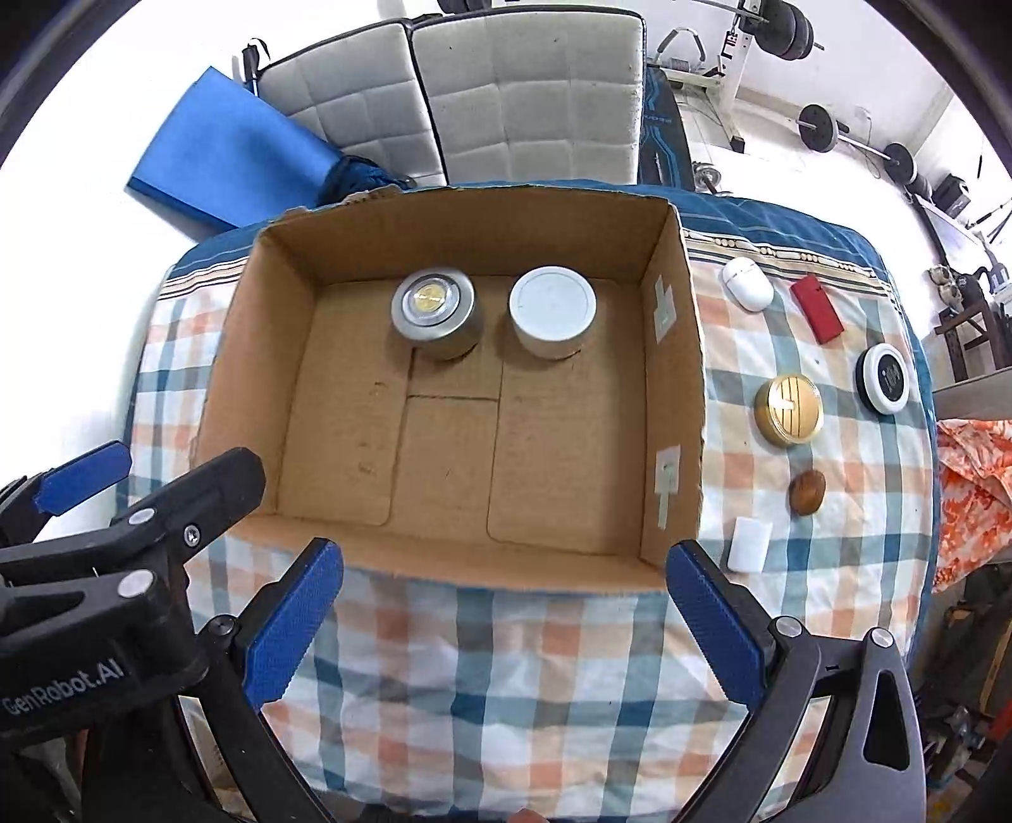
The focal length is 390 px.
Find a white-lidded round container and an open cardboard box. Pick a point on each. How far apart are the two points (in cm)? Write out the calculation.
White-lidded round container: at (552, 304), depth ≈ 27.8 cm
Open cardboard box: at (240, 354), depth ≈ 26.0 cm
Offset across the image ≈ 25.1 cm
Depth offset = 27.8 − 26.0 = 1.8 cm
Distance = √(offset across the image² + depth offset²) = √(25.1² + 1.8²) = 25.2 cm
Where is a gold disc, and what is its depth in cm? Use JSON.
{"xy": [788, 410], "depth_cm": 26.3}
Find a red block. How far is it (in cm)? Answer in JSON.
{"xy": [817, 309], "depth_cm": 28.4}
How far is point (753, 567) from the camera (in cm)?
25.2
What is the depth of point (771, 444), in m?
0.28
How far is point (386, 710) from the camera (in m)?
0.27
